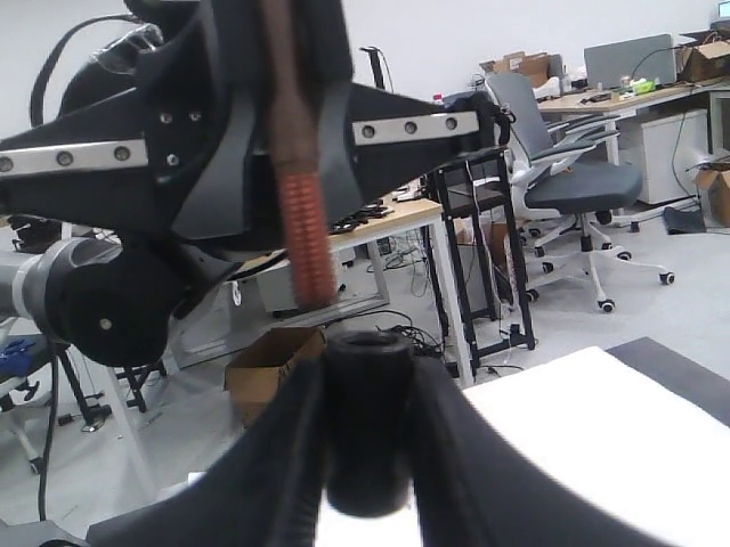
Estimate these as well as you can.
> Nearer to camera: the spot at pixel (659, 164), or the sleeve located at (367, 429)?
the sleeve located at (367, 429)
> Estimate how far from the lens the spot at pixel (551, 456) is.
62.6 centimeters
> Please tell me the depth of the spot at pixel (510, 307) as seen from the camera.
257.3 centimeters
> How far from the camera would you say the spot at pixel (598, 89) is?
375.5 centimeters
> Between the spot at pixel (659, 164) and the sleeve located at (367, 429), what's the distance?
376.0 centimeters
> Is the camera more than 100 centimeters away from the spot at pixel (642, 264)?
yes
